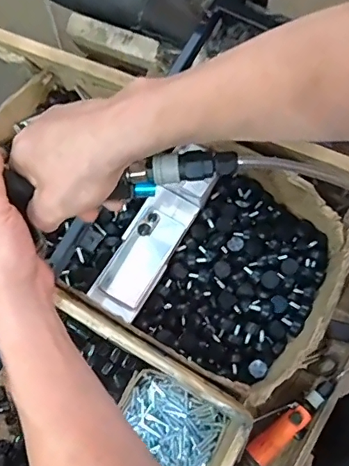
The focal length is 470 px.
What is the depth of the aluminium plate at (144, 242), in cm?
75.9
